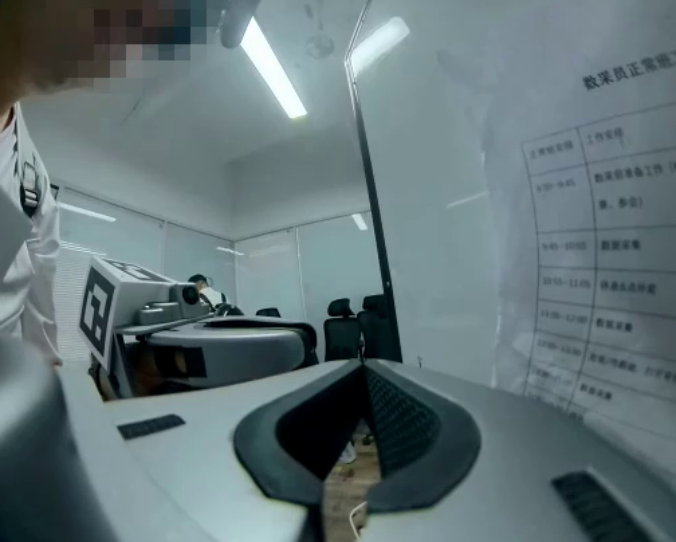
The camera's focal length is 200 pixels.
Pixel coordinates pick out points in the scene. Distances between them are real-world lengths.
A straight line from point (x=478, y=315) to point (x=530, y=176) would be 0.09 m long.
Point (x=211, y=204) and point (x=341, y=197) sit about 1.90 m from each other.
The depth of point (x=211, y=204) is 2.66 m.
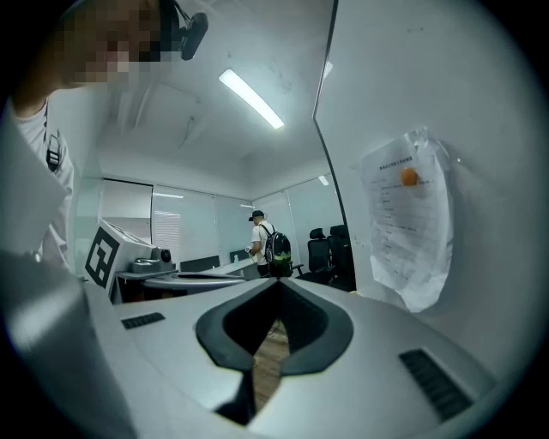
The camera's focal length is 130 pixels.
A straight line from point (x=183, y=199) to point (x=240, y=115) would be 1.97 m long.
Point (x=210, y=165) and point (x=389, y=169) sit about 3.27 m from each other.
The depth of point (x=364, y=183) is 0.28 m.
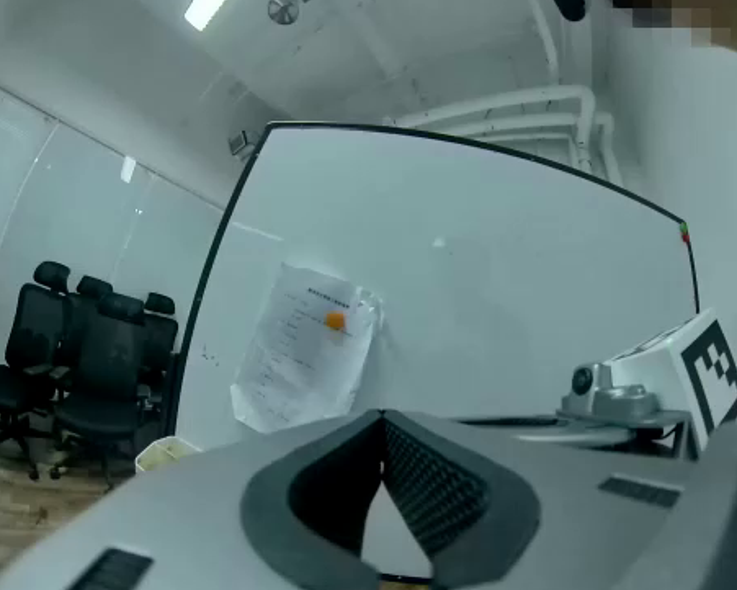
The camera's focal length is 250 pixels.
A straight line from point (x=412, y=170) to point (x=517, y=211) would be 0.22 m long.
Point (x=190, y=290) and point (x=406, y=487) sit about 2.93 m from each other.
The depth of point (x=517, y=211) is 0.42 m.
